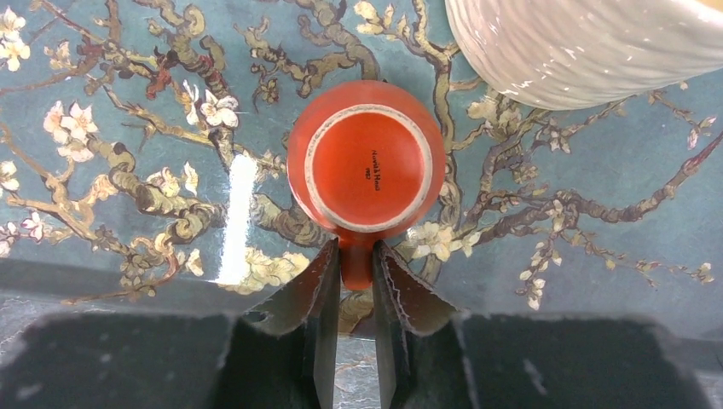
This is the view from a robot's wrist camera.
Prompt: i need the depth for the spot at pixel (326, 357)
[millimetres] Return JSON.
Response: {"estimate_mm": 84}

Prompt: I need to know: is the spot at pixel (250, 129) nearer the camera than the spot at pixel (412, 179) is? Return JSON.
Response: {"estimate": false}

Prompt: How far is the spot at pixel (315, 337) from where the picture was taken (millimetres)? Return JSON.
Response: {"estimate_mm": 64}

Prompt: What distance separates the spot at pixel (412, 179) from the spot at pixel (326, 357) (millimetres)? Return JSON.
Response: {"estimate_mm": 54}

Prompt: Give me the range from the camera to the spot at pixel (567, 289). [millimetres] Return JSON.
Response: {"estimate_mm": 175}

